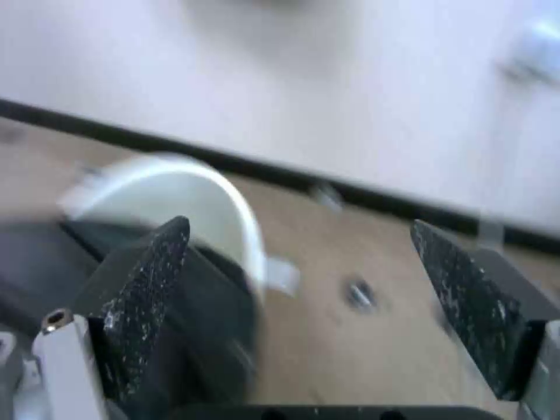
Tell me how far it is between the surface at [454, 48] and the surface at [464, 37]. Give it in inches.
Straight line: 0.6 inches.
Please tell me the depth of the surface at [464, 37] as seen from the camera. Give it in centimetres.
38.6 centimetres.
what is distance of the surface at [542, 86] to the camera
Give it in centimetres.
Around 38.7 centimetres.
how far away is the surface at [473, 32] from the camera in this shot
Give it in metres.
Its depth is about 0.379 metres.
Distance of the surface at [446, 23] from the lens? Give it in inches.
The camera is 15.1 inches from the surface at [446, 23].
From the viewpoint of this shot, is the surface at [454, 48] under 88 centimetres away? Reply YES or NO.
YES
